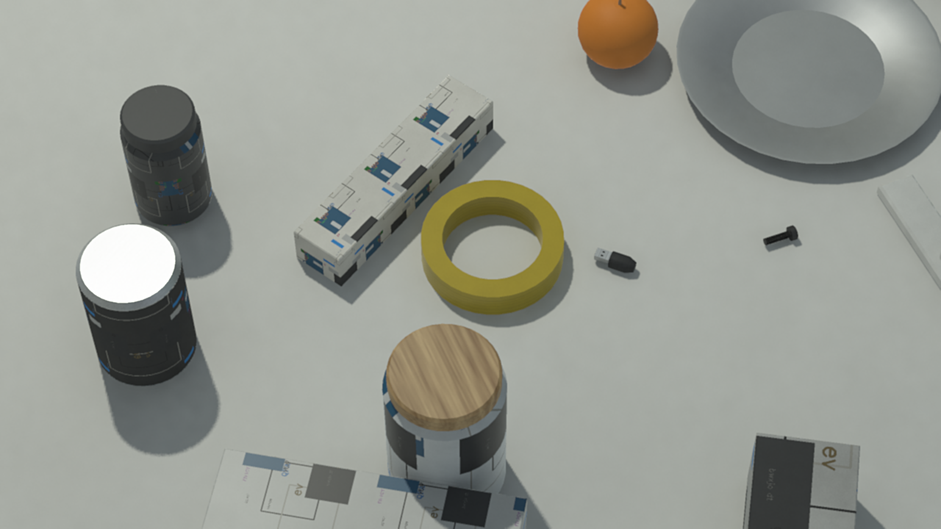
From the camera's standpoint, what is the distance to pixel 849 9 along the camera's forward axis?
1.81 metres

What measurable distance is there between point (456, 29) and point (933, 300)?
0.45 m

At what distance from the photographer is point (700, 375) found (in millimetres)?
1624

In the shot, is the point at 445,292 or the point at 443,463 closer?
the point at 443,463

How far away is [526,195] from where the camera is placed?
5.535 feet

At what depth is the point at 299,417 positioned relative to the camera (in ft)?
5.27

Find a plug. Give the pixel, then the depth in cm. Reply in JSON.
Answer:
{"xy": [615, 260], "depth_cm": 166.8}

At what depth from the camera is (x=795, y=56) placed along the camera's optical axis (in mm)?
1788

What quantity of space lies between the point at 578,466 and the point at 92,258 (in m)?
0.37

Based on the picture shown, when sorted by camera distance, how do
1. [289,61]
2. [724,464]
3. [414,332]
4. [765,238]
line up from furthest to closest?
[289,61]
[765,238]
[724,464]
[414,332]

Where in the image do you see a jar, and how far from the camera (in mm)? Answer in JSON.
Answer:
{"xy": [165, 155], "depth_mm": 1627}

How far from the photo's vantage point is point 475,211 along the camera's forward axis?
1698mm

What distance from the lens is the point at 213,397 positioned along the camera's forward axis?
1615 millimetres

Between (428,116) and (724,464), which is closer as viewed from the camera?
(724,464)

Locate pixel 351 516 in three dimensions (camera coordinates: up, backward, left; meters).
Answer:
(-0.170, -1.491, 0.081)

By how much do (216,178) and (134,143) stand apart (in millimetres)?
119

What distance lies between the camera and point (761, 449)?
1.51 m

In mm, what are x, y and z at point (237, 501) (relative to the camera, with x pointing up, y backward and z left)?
(-161, -1498, 158)

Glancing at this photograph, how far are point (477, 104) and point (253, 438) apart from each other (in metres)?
0.32
